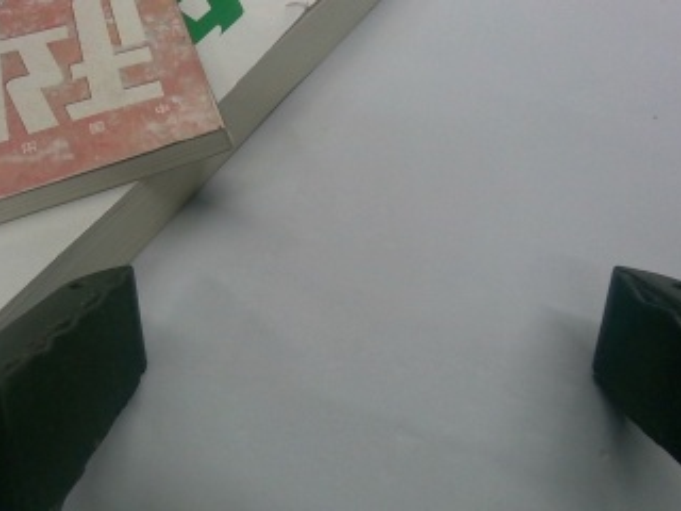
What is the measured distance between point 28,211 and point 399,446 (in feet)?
0.278

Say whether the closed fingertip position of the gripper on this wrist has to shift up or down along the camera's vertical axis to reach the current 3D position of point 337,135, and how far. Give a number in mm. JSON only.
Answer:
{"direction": "up", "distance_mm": 38}

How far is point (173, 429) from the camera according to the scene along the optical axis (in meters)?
0.089

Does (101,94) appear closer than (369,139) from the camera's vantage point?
Yes

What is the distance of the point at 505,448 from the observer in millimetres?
90

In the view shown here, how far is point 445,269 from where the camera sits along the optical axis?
0.107m

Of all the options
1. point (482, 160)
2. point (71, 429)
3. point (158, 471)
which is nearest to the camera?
point (71, 429)

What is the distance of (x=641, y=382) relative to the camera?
0.074m

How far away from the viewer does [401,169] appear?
119 millimetres

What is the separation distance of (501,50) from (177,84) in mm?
96

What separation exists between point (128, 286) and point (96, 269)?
23 millimetres

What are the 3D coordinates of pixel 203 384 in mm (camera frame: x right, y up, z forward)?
(-28, -26, 93)

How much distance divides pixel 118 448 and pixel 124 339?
0.027 meters

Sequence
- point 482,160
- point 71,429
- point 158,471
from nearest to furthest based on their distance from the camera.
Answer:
point 71,429, point 158,471, point 482,160

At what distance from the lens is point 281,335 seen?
0.098 metres

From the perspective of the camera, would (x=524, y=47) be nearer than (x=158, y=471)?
No

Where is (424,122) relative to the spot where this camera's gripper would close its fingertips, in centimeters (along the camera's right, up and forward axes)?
(1.7, 4.2, 1.3)

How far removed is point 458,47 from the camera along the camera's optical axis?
0.457 feet

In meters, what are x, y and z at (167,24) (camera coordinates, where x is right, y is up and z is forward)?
(-0.040, 0.053, 0.105)

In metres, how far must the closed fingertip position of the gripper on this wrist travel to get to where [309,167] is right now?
0.032

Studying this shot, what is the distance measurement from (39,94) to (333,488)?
9.9cm

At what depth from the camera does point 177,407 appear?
9.1 cm

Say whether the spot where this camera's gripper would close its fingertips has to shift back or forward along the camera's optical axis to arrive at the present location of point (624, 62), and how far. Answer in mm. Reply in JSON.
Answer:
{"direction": "forward", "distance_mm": 26}

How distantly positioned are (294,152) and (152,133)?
39 millimetres

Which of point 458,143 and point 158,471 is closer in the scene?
point 158,471

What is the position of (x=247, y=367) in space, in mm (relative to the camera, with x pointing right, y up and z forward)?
(-19, -23, 95)

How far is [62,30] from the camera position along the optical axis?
4.06 inches
